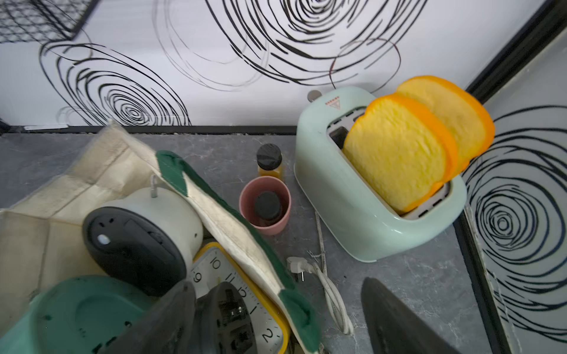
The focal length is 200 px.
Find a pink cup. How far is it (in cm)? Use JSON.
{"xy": [264, 183], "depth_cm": 31.5}
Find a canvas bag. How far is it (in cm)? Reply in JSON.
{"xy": [44, 255], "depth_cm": 18.8}
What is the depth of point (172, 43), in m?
0.365
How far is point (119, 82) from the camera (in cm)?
45.0
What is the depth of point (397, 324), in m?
0.070
